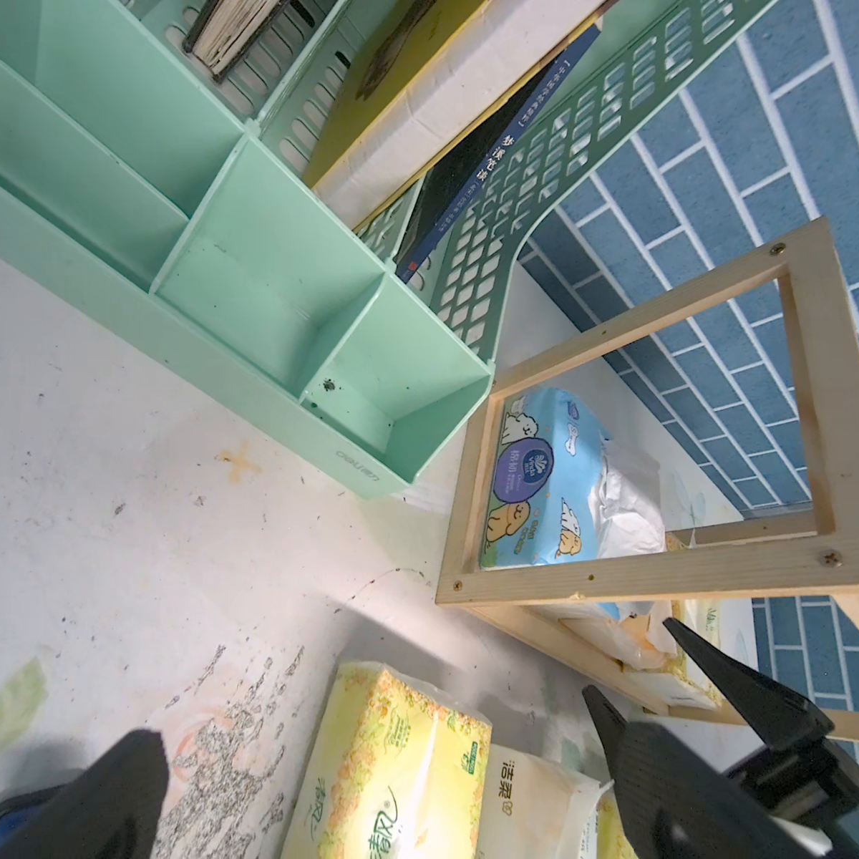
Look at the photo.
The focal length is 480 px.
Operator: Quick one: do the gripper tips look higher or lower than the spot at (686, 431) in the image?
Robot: lower
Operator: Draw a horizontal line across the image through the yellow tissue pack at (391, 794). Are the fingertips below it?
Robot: no
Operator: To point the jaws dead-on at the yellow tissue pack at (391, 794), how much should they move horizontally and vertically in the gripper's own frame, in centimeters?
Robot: left 0.1 centimeters, then down 15.2 centimeters
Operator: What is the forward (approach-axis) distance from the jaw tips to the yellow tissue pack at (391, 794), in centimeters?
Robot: 7.7 centimeters
